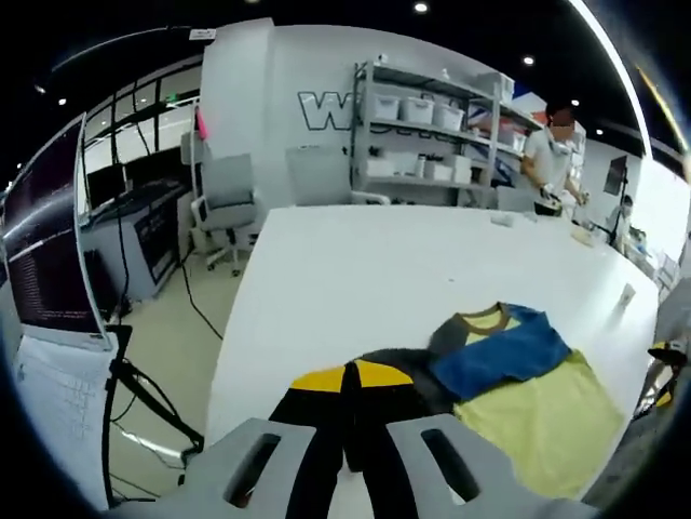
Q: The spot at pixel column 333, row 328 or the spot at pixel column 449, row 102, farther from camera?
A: The spot at pixel column 449, row 102
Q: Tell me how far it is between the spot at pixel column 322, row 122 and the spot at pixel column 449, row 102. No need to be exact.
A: Roughly 1.7 metres
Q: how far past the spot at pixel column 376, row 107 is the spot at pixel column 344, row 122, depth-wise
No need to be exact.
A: Roughly 0.5 metres
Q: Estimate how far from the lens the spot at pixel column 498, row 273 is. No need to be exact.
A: Roughly 0.5 metres
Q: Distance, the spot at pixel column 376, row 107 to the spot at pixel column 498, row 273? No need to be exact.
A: Roughly 1.9 metres
